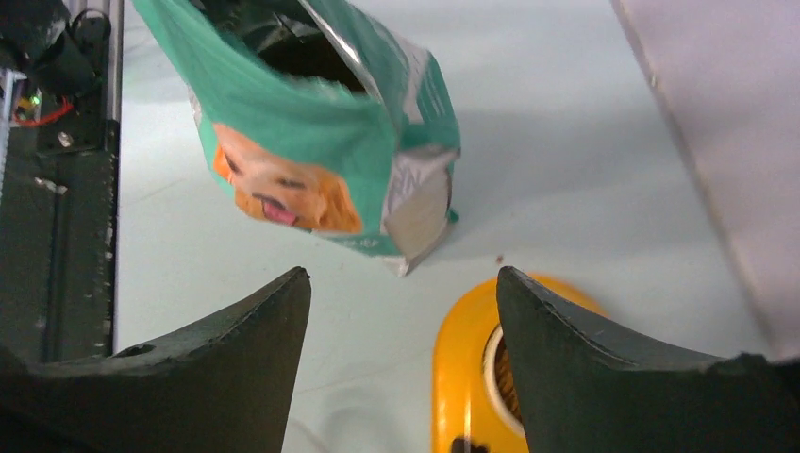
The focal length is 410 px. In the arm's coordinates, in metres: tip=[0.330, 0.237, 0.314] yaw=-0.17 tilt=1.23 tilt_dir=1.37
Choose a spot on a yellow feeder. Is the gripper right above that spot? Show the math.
Yellow feeder: pixel (475, 406)
Going straight down, the gripper lands at: (380, 340)
Gap right in the image ≈ 0.090 m
Gap up in the image ≈ -0.063 m
Image right, in the arm's axes = (cos(yaw), sin(yaw)) = (cos(-0.17), sin(-0.17)) = (0.986, -0.169)
Image up, in the arm's axes = (-sin(yaw), cos(yaw)) = (0.169, 0.986)
Move = gap right · image right + gap up · image up = 0.090 · (0.986, -0.169) + (-0.063) · (0.169, 0.986) = (0.078, -0.077) m
New position = tip + move = (0.330, 0.237) + (0.078, -0.077) = (0.408, 0.160) m
Length of the move = √(0.078² + (-0.077)²) = 0.110 m
Lined up (within 0.02 m)? 0.110 ≥ 0.02, so no
